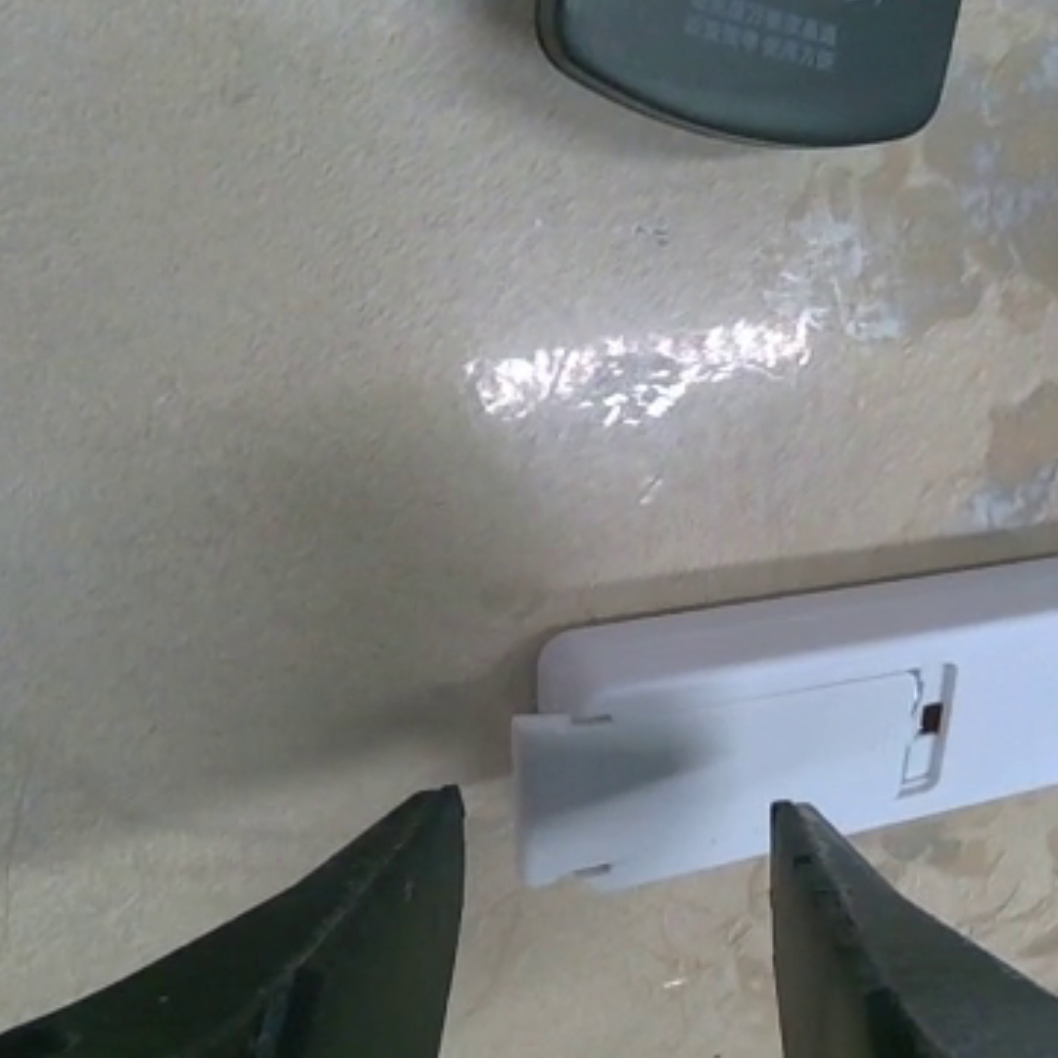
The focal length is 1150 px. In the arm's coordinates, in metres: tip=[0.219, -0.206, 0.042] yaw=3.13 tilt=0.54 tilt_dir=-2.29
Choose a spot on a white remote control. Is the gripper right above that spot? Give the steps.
White remote control: at (953, 721)
Where the gripper would land: (587, 772)
Gap right in the image ~ 0.060 m
Gap up in the image ~ -0.004 m
Image right, in the arm's axes = (cos(yaw), sin(yaw)) = (cos(3.13), sin(3.13)) = (-1.000, 0.012)
Image up, in the arm's axes = (-sin(yaw), cos(yaw)) = (-0.012, -1.000)
Move = gap right * image right + gap up * image up = 0.060 * (-1.000, 0.012) + (-0.004) * (-0.012, -1.000) = (-0.060, 0.005) m
Target = tip + move = (0.219, -0.206) + (-0.060, 0.005) = (0.159, -0.201) m
Distance to move = sqrt((-0.060)**2 + 0.005**2) = 0.060 m
Lined up (within 0.02 m)? 0.060 >= 0.02, so no
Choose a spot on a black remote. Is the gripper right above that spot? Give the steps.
Black remote: at (747, 13)
Where the gripper would land: (587, 772)
Gap right in the image ~ 0.017 m
Gap up in the image ~ 0.093 m
Image right, in the arm's axes = (cos(yaw), sin(yaw)) = (cos(3.13), sin(3.13)) = (-1.000, 0.012)
Image up, in the arm's axes = (-sin(yaw), cos(yaw)) = (-0.012, -1.000)
Move = gap right * image right + gap up * image up = 0.017 * (-1.000, 0.012) + 0.093 * (-0.012, -1.000) = (-0.018, -0.093) m
Target = tip + move = (0.219, -0.206) + (-0.018, -0.093) = (0.201, -0.299) m
Distance to move = sqrt((-0.018)**2 + (-0.093)**2) = 0.095 m
Lined up (within 0.02 m)? 0.095 >= 0.02, so no
